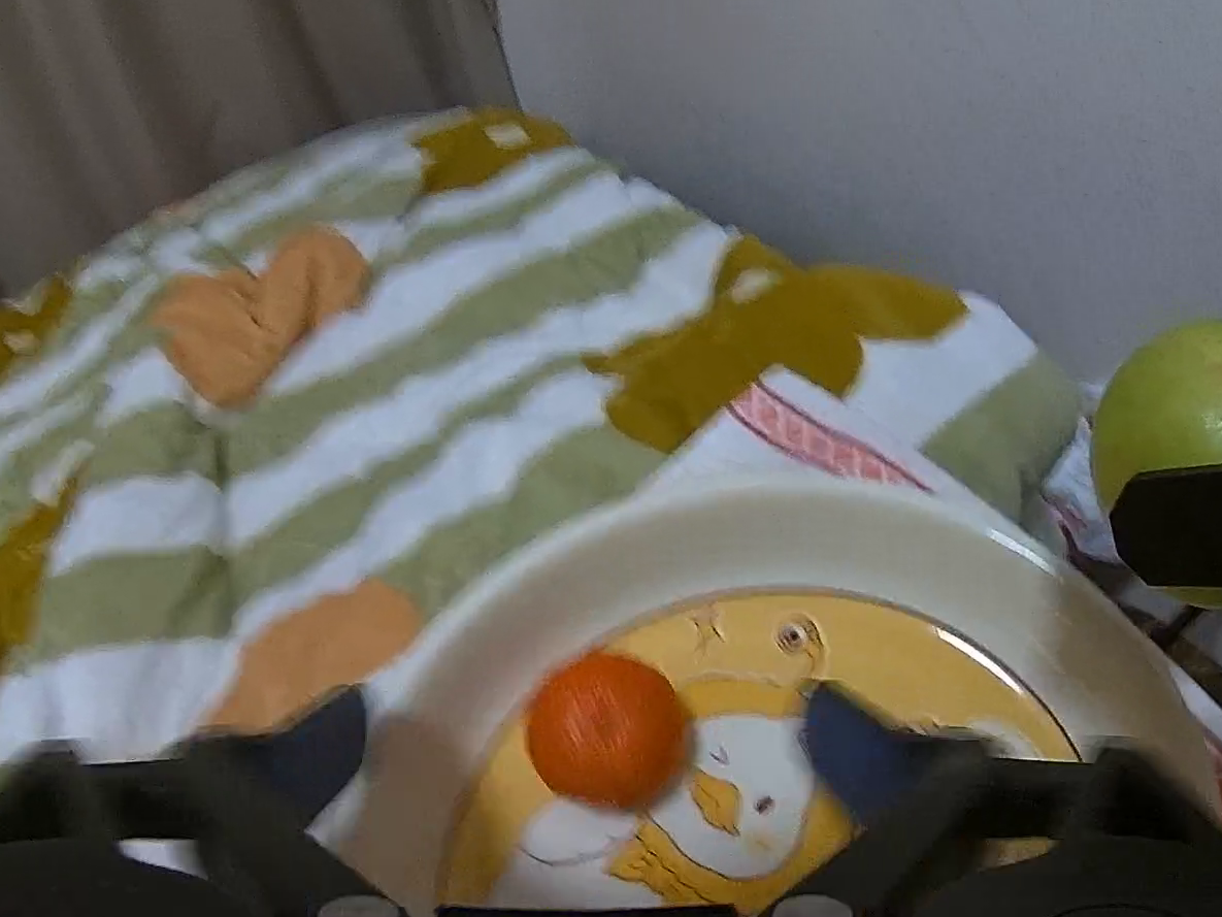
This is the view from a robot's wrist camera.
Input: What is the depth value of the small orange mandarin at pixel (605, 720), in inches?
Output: Roughly 6.5 in from the viewpoint.
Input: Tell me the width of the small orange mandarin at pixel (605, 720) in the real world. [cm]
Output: Roughly 3.8 cm.
